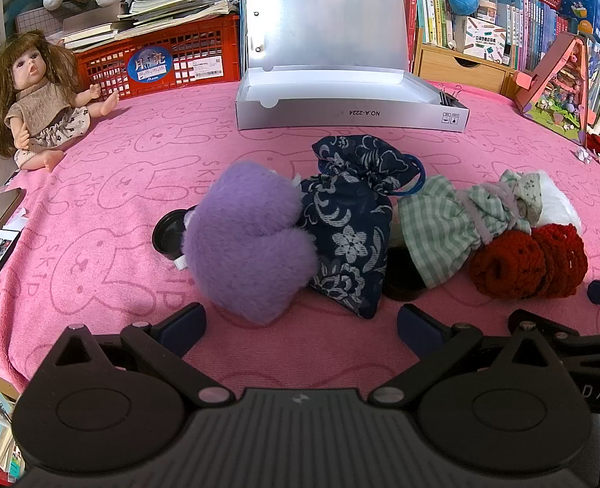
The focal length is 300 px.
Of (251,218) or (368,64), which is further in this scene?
(368,64)

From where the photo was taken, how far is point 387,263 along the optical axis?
0.161 meters

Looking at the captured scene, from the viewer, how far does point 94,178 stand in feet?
0.847

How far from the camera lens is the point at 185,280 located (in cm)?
16.9

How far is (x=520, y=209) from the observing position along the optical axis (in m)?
0.137

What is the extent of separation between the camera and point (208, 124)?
33.9 cm

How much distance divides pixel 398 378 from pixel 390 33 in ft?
2.021

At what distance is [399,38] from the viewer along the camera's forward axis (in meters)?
0.463

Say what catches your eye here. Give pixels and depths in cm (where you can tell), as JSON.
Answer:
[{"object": "doll", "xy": [37, 103]}, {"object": "red crochet roll", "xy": [528, 262], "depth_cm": 12.9}, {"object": "pink towel", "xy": [104, 187], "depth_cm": 24.6}, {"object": "open grey box", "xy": [350, 103], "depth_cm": 30.4}, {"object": "navy floral drawstring pouch", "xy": [350, 230], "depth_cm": 14.8}, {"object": "purple plush heart", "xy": [247, 242], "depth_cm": 13.6}]

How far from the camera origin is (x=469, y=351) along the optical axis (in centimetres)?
7.6

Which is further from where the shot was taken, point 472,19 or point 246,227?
point 472,19

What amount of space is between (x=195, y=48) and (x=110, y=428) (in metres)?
0.605

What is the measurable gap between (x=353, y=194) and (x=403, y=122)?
234 millimetres

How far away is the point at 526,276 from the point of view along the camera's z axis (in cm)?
13.0

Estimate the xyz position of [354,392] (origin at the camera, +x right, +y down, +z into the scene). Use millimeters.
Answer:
(13, 34, 62)

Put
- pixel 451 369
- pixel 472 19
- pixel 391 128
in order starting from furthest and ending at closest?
pixel 472 19 → pixel 391 128 → pixel 451 369

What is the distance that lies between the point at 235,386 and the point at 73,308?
0.123 m

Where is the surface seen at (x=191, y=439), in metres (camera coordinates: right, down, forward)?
(-0.021, 0.038, 0.045)
